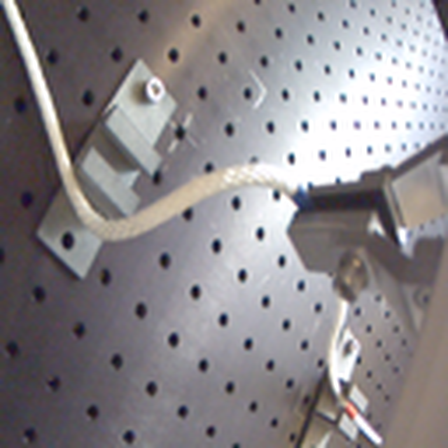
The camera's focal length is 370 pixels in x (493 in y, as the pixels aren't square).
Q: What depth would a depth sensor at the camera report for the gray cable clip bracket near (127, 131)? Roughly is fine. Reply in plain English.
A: That's 15 centimetres.
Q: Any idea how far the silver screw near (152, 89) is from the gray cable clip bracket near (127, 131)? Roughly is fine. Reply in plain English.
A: Just about 4 centimetres.
